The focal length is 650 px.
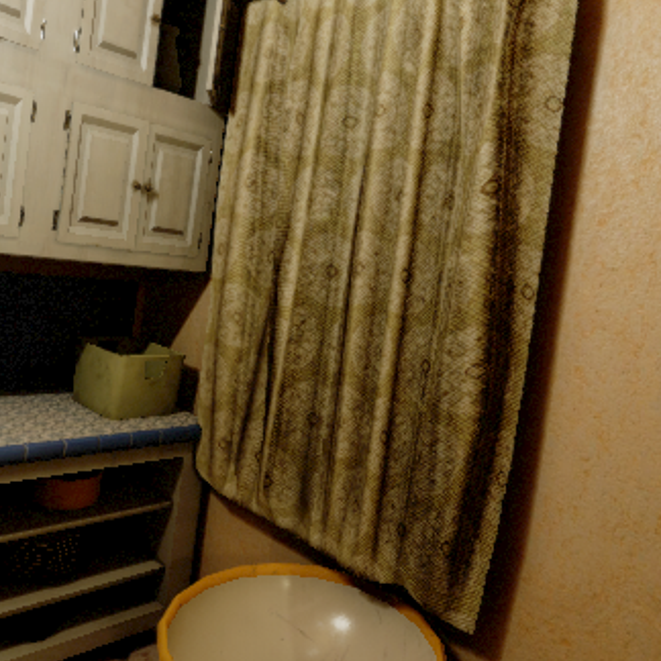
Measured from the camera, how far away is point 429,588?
5.58 feet

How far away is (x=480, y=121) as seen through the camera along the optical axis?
5.05 feet

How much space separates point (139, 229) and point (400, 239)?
3.25 ft

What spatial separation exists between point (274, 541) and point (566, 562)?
3.37 feet

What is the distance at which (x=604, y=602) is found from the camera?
4.91ft

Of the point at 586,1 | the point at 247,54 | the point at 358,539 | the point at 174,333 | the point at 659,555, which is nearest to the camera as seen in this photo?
the point at 659,555

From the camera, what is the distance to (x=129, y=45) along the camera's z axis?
6.85 feet

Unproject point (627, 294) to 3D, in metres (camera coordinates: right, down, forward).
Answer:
(0.66, -0.08, 1.46)

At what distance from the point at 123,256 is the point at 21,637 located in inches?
50.1

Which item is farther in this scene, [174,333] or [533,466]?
[174,333]

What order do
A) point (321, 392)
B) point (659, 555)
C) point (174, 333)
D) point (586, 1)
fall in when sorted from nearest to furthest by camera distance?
1. point (659, 555)
2. point (586, 1)
3. point (321, 392)
4. point (174, 333)

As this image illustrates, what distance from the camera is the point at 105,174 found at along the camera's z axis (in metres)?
2.11

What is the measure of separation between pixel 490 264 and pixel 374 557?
2.84 ft

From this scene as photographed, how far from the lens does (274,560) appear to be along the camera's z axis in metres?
2.25

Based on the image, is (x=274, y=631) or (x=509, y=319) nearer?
(x=509, y=319)

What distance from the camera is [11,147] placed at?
191cm

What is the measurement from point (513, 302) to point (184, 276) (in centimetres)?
152

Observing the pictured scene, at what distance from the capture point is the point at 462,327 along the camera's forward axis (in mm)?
1575

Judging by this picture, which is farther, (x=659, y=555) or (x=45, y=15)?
(x=45, y=15)

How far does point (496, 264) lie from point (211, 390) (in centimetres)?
120

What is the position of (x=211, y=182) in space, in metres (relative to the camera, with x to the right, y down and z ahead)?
(-0.45, -0.56, 2.42)

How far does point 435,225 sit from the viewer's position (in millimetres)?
1716

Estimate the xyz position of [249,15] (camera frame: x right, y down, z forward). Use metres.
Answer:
(-0.28, -1.10, 2.21)
